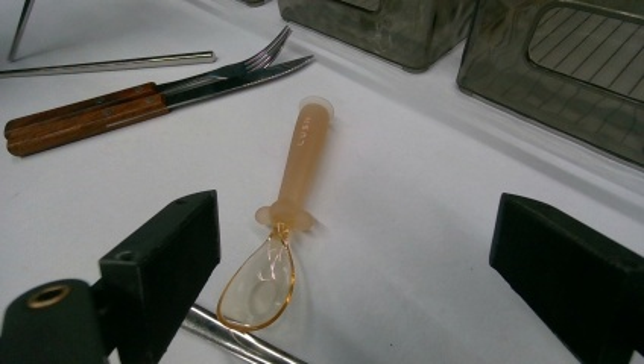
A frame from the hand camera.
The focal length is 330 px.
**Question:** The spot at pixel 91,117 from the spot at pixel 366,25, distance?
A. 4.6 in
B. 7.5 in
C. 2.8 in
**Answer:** B

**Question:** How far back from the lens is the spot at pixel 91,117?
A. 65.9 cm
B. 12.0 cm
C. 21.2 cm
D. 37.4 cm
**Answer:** C

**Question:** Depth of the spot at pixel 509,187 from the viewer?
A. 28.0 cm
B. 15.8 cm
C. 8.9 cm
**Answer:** B

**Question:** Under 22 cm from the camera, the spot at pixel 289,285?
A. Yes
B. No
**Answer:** A

